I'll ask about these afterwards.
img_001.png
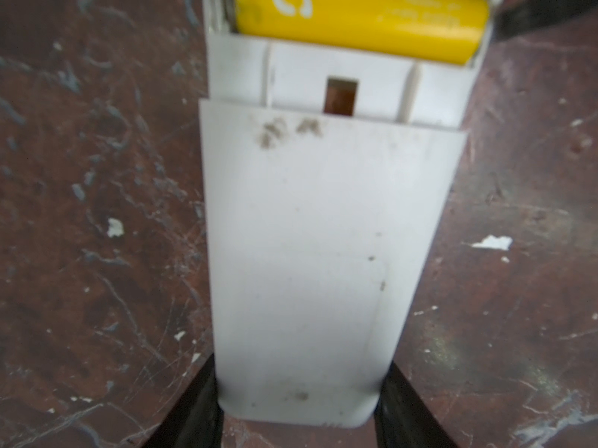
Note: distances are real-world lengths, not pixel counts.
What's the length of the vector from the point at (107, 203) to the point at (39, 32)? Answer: About 0.039 m.
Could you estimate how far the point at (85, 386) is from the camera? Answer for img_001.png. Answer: About 0.107 m.
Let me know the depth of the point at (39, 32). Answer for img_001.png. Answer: About 0.058 m.
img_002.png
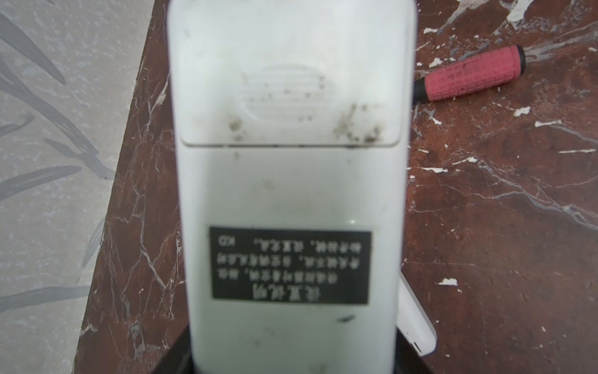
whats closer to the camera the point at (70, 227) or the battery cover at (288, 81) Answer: The battery cover at (288, 81).
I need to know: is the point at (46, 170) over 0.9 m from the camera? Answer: No.
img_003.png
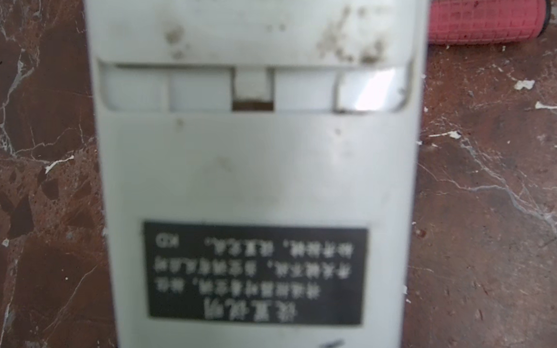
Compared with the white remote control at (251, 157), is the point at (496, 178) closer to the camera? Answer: No.
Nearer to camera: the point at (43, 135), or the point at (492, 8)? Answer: The point at (492, 8).
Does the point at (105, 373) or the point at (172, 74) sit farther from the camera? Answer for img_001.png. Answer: The point at (105, 373).
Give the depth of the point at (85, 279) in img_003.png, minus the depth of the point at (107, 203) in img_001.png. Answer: 0.150 m.
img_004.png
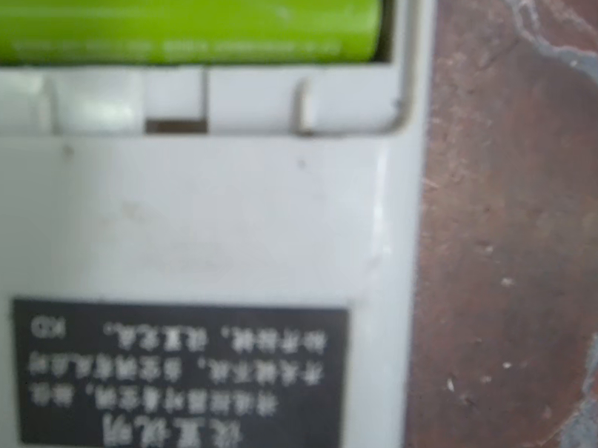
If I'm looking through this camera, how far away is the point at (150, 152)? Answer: About 0.050 m.
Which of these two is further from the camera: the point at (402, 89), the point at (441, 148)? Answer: The point at (441, 148).
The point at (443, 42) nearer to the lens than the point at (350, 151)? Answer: No.
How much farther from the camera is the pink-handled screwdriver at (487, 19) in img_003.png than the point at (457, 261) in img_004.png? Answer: 0.046 m.
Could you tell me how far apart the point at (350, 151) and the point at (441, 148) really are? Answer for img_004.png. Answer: About 0.056 m.
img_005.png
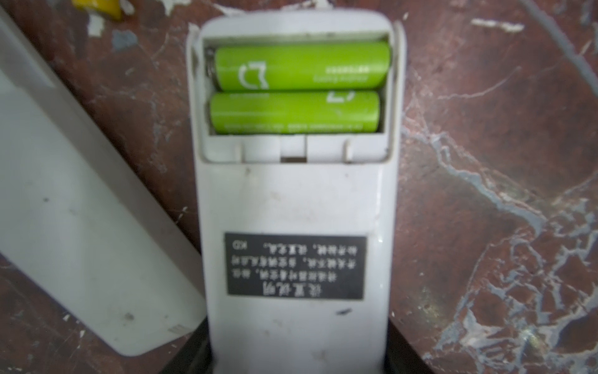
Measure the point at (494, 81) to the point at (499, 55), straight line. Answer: About 0.007 m.
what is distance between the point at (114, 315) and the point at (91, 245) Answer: About 0.030 m.
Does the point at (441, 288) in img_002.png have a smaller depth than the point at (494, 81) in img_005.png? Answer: No.
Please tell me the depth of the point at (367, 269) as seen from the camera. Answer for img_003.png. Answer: About 0.056 m.
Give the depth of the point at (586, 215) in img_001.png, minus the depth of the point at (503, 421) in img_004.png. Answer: -0.053 m.
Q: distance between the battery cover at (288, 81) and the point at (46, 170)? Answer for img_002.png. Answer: About 0.541 m.
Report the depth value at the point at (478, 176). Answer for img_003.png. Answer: About 0.174 m.
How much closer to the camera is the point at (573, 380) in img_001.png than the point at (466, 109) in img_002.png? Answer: 0.084 m.
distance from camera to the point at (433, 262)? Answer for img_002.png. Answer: About 0.180 m.
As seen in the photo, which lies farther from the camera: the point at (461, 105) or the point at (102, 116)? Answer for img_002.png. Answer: The point at (102, 116).
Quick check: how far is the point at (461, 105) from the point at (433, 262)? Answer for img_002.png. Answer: About 0.110 m.
